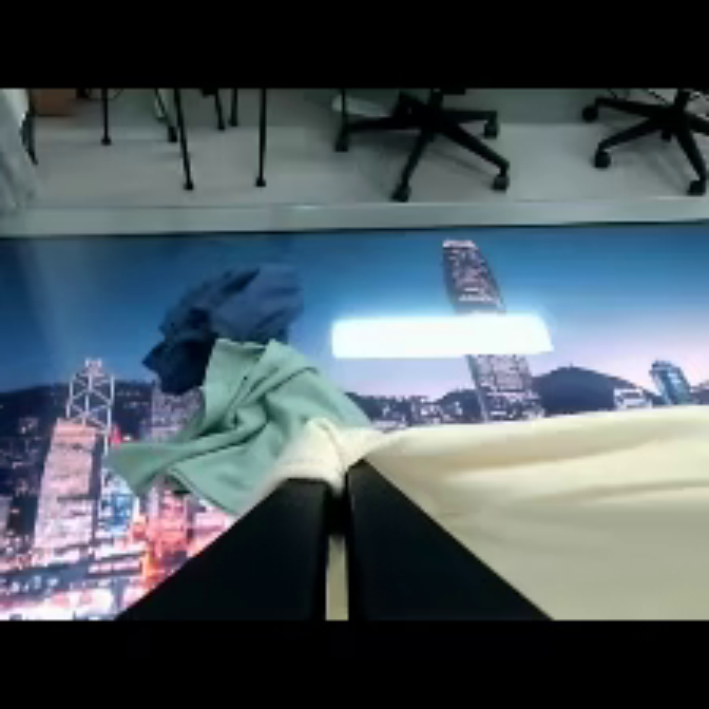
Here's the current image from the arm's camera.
the surface at <384, 302> depth (from camera): 113.5 cm
the surface at <571, 384> depth (from camera): 102.0 cm
the surface at <508, 390> depth (from camera): 101.0 cm
the surface at <52, 552> depth (from camera): 81.6 cm
the surface at <264, 321> depth (from camera): 100.7 cm
the surface at <45, 365> depth (from camera): 102.0 cm
